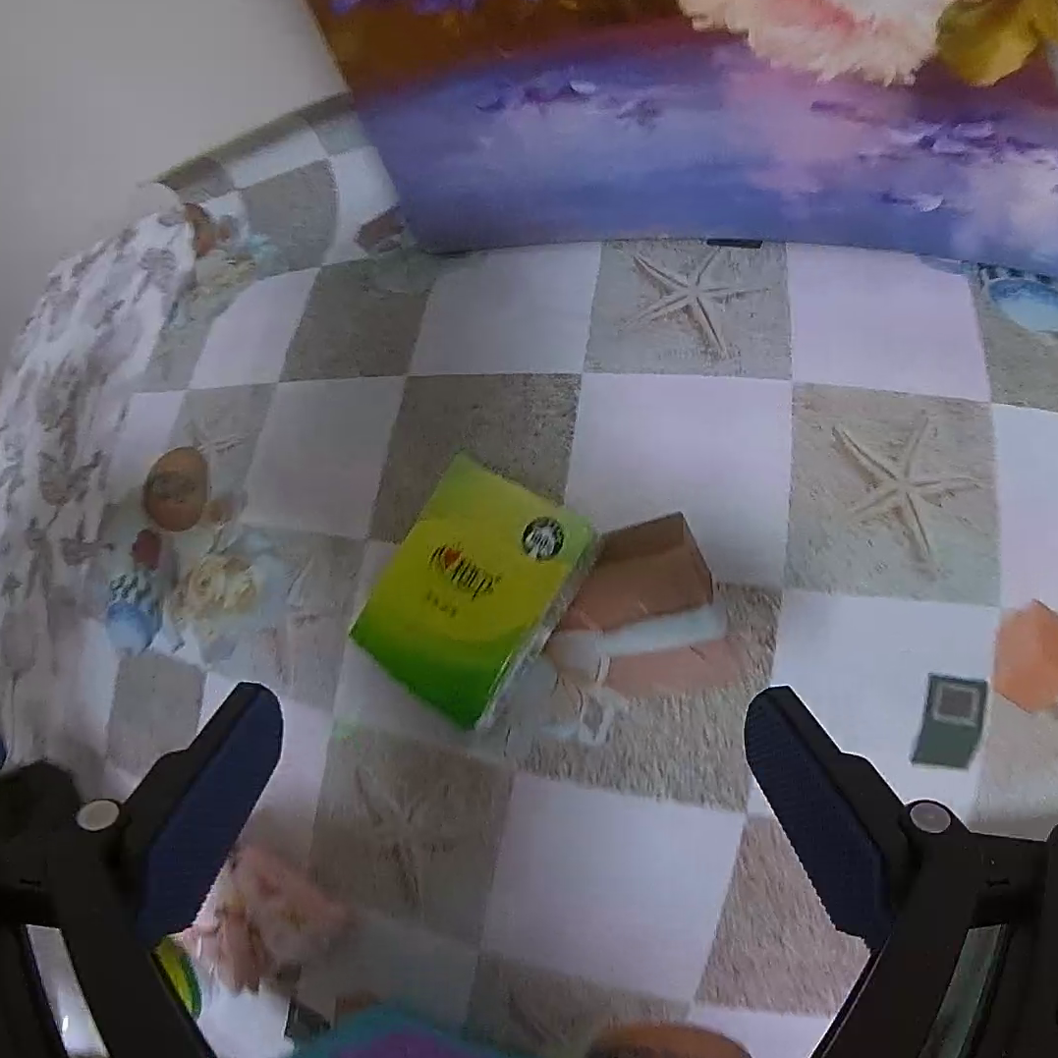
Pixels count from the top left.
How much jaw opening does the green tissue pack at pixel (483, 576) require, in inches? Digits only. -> 2
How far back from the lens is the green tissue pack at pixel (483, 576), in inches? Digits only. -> 6
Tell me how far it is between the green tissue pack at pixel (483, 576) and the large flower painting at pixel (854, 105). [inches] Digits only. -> 7
